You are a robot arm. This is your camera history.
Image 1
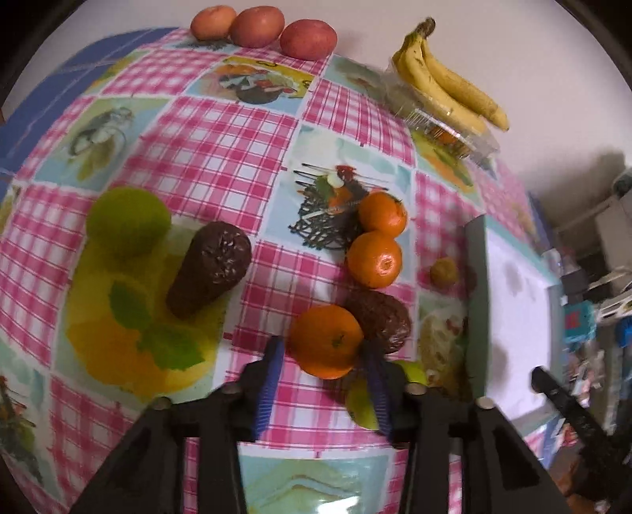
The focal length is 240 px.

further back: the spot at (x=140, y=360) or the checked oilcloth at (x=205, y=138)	The checked oilcloth at (x=205, y=138)
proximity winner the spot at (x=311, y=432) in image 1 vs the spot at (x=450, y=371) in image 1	The spot at (x=311, y=432) in image 1
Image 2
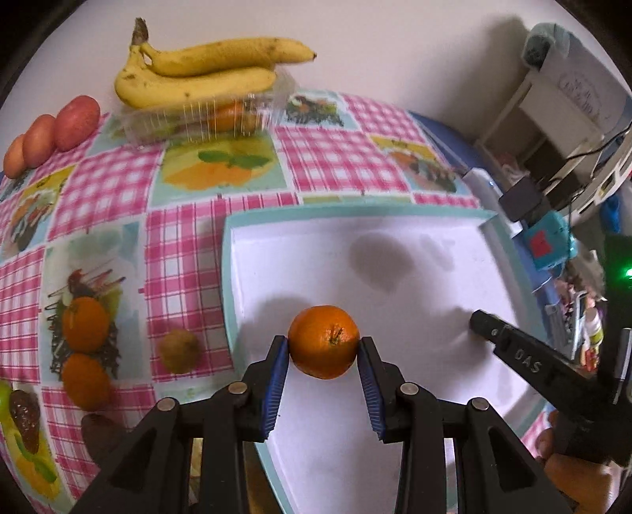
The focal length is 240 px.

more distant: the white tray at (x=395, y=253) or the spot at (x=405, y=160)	The spot at (x=405, y=160)
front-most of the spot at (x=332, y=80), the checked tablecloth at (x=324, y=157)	The checked tablecloth at (x=324, y=157)
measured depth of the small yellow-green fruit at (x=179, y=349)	11.2 cm
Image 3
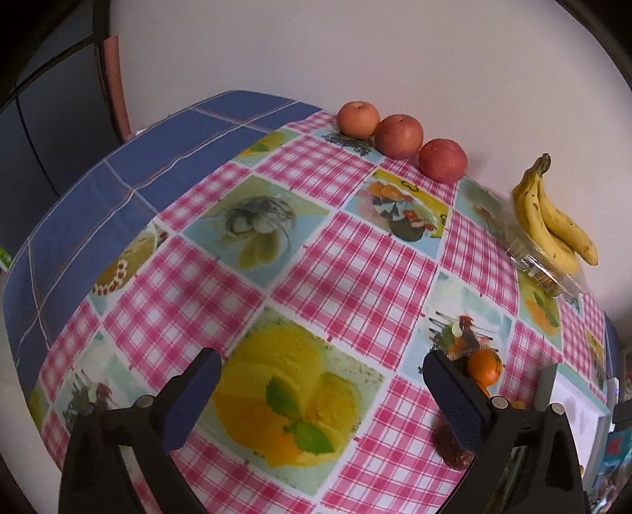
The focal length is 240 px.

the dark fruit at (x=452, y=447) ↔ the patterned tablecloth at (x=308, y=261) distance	20.8 cm
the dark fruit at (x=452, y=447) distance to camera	13.3 cm
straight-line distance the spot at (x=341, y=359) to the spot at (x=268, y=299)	7.9 cm
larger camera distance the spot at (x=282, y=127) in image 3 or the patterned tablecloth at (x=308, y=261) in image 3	The spot at (x=282, y=127) in image 3
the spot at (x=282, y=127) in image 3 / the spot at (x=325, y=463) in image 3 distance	43.8 cm
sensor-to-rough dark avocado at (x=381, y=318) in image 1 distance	13.4 cm
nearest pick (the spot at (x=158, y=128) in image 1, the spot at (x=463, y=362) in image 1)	The spot at (x=158, y=128) in image 1
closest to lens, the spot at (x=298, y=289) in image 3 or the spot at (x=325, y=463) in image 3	The spot at (x=325, y=463) in image 3
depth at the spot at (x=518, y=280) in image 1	24.8 cm
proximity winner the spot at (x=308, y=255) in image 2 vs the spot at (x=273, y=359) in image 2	The spot at (x=273, y=359) in image 2
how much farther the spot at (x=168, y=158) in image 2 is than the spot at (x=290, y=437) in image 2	5.8 cm
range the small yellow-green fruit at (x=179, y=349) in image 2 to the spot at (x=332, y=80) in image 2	41.7 cm
